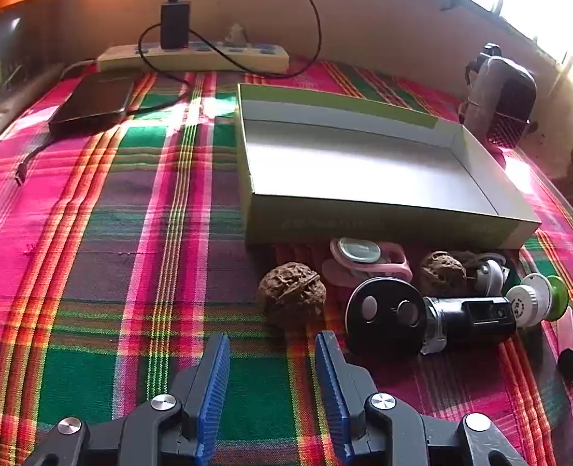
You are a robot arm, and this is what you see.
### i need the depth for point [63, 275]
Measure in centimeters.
13.7 centimeters

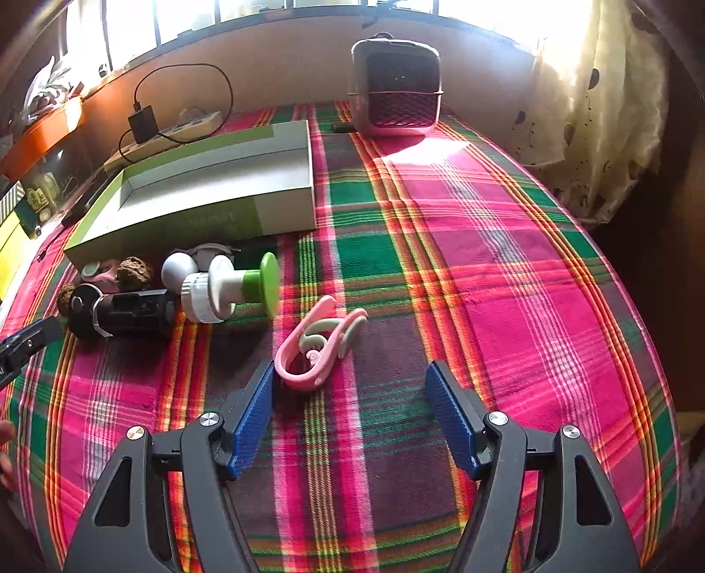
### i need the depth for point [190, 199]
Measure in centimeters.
21.6 centimeters

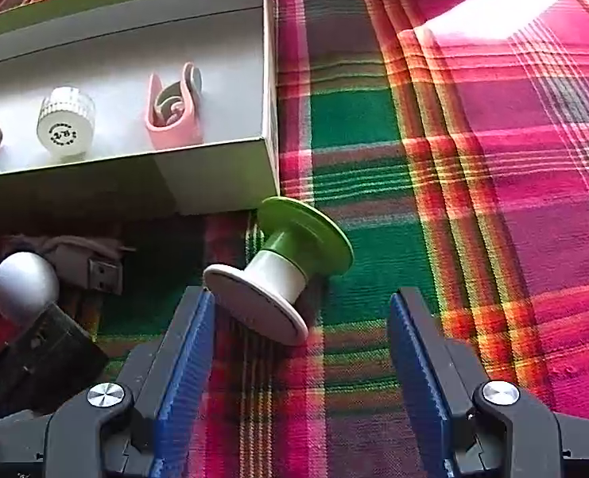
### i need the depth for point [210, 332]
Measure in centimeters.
11.3 centimeters

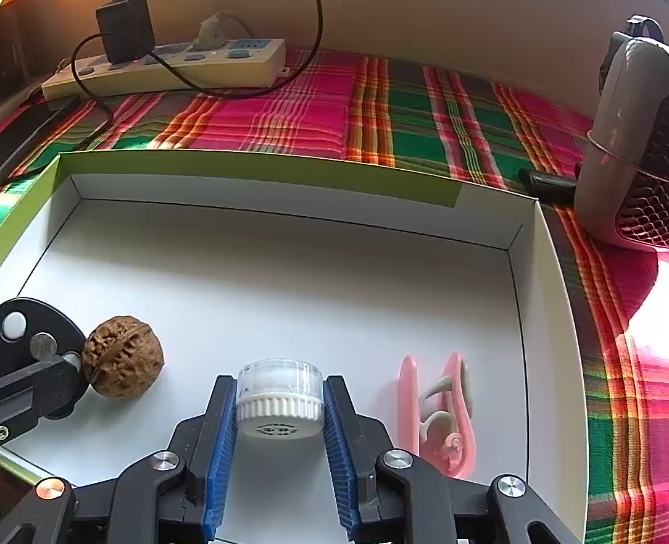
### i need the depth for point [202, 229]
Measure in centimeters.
17.2 centimeters

